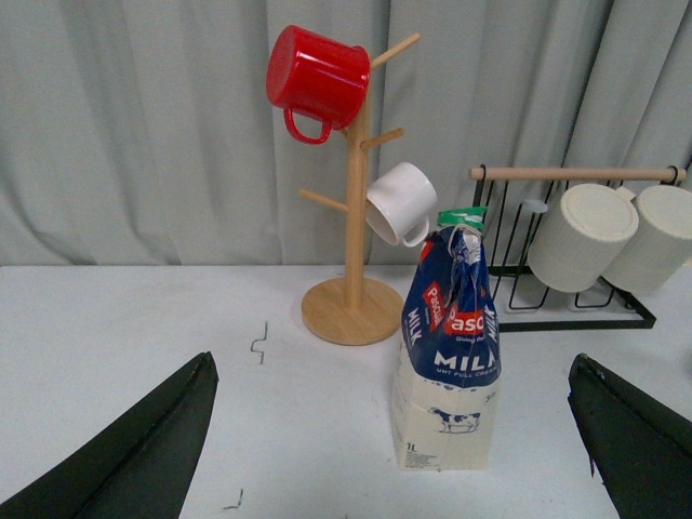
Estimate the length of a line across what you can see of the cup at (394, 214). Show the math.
True size ≈ 7.9 cm
Endpoints: (376, 233), (428, 181)
Apparent size = √((428 - 376)² + (233 - 181)²) = 74 px
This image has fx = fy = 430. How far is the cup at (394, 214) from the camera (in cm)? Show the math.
Depth = focal length · true size / apparent size = 430 · 7.9 / 74 = 45.9 cm
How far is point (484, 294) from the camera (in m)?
0.26
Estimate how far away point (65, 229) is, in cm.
56.9
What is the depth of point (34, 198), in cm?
53.7
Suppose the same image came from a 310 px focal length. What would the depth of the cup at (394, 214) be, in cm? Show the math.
Depth = focal length · true size / apparent size = 310 · 7.9 / 74 = 33.1 cm
